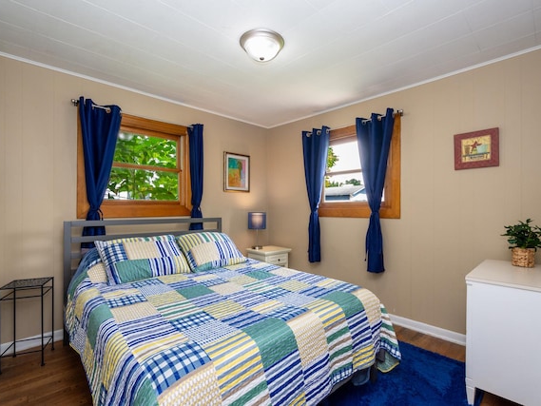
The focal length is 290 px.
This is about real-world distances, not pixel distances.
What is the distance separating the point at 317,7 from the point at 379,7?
388mm

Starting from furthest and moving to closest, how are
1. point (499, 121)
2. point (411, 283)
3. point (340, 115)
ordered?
1. point (340, 115)
2. point (411, 283)
3. point (499, 121)

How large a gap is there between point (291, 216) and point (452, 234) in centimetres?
200

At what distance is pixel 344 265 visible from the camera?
11.3 ft

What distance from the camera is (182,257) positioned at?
8.75 ft

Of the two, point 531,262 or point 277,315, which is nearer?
point 277,315

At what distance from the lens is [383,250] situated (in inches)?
121

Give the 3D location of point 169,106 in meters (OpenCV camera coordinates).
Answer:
(-1.17, -1.13, 3.37)

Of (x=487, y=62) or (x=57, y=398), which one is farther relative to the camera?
(x=487, y=62)

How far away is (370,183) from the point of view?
3093 mm

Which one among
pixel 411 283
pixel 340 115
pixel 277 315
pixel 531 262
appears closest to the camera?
pixel 277 315

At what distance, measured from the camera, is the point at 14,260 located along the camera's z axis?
2452 millimetres

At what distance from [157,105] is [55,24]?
1.29 m

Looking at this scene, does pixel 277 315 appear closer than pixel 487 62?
Yes

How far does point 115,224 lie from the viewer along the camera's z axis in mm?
2868

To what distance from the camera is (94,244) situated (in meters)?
2.70

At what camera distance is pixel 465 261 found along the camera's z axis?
256 centimetres

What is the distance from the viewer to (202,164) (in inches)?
139

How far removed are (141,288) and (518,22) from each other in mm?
3196

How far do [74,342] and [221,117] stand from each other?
2904 millimetres

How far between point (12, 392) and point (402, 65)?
12.5 ft

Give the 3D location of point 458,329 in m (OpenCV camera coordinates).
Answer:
(1.71, 1.15, 2.58)

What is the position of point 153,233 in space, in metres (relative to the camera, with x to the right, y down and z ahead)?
(-1.26, 0.33, 3.14)
